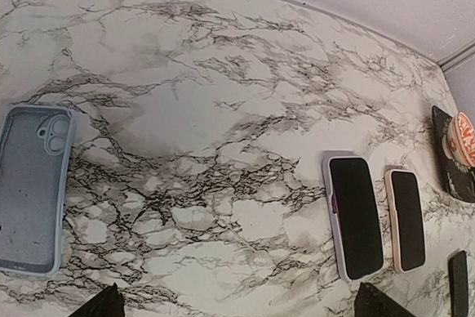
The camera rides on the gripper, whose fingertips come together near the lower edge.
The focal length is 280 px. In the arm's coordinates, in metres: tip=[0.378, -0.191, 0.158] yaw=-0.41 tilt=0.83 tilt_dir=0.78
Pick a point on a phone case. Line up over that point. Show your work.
Phone case: at (27, 189)
Going straight down, the gripper lands at: (174, 273)
Offset right in the picture ≈ -0.140 m
Offset up in the picture ≈ 0.061 m
Picture right, in the arm's axes = (cos(yaw), sin(yaw)) = (cos(-0.41), sin(-0.41)) = (0.917, -0.399)
Picture up, in the arm's axes = (-sin(yaw), cos(yaw)) = (0.399, 0.917)
Move = offset right × picture right + offset up × picture up = -0.140 × (0.917, -0.399) + 0.061 × (0.399, 0.917) = (-0.104, 0.112) m
Target = tip + move = (0.378, -0.191) + (-0.104, 0.112) = (0.274, -0.079) m
Distance to move = √((-0.104)² + 0.112²) = 0.153 m
Lined up to begin with (within 0.02 m)? 0.153 ≥ 0.02, so no
